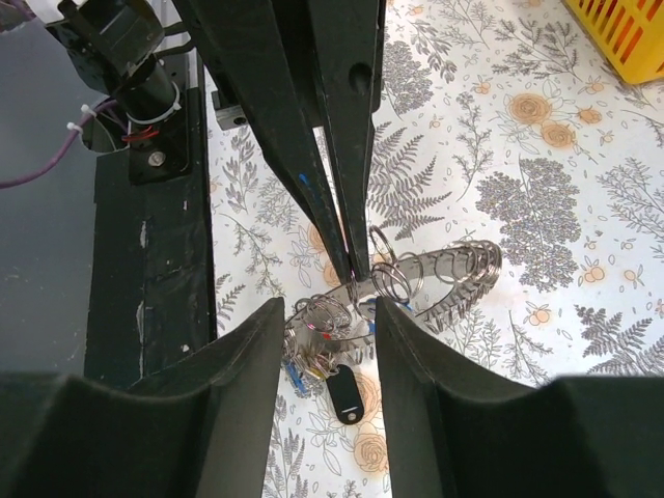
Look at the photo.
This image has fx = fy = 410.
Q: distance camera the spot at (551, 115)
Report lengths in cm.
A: 39.8cm
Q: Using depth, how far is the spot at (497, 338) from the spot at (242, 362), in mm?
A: 283mm
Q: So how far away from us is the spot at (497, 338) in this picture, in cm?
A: 32.2cm
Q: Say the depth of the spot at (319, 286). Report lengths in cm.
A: 36.2cm
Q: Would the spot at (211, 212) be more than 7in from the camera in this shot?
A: yep
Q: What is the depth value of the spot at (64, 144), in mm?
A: 476mm
